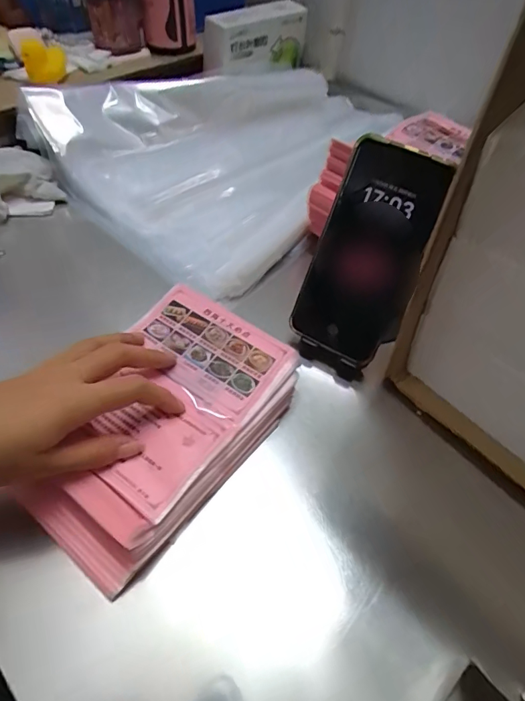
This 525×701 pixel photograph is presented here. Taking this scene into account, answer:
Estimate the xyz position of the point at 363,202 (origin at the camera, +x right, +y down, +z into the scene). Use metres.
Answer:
(0.075, -0.110, 0.337)

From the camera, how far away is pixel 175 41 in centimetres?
60.8

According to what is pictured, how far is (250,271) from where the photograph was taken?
43.9 cm

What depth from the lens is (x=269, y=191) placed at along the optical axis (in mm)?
513

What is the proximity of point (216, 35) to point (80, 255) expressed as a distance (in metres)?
0.361

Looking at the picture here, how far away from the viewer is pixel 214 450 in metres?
0.302

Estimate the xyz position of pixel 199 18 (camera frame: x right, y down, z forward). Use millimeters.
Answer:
(-86, -452, 619)

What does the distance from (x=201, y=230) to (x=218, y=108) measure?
20.3 centimetres

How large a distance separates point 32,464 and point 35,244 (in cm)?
35.3

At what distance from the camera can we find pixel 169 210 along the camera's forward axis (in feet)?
1.638

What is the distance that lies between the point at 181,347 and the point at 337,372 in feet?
0.446

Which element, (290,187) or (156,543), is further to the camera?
(290,187)

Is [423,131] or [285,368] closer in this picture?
[285,368]

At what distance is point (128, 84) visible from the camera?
21.48 inches

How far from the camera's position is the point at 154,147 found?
0.542 metres

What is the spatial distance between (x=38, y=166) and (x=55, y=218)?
0.070 metres

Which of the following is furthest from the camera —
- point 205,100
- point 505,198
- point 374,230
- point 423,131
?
point 205,100

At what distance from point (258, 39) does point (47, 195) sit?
368 millimetres

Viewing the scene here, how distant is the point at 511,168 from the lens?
0.238 m

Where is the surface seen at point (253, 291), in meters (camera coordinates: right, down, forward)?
(-0.009, -0.056, 0.435)

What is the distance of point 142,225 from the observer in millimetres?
493

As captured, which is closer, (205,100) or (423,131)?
(423,131)

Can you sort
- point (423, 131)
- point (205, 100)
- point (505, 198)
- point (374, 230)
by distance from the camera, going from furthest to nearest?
point (205, 100) → point (423, 131) → point (374, 230) → point (505, 198)
